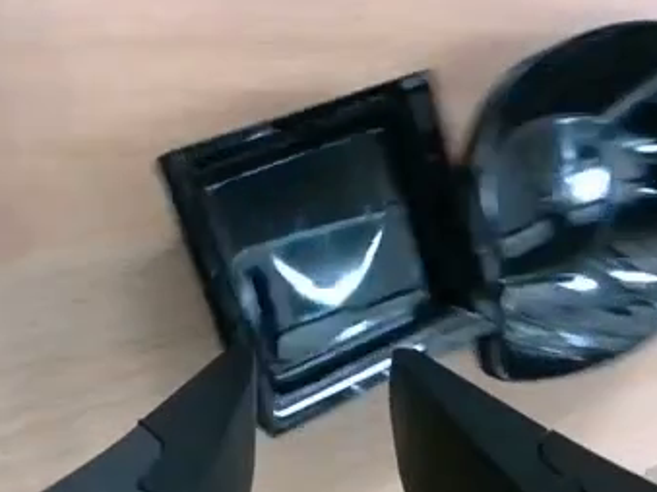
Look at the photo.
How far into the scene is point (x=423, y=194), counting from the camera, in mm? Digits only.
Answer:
153
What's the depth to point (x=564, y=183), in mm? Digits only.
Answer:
168
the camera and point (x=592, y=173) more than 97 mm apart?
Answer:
Yes
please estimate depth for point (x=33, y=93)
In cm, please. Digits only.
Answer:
12.8
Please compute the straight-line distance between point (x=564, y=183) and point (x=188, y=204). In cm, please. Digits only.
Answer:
9.9
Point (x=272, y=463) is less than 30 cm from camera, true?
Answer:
Yes
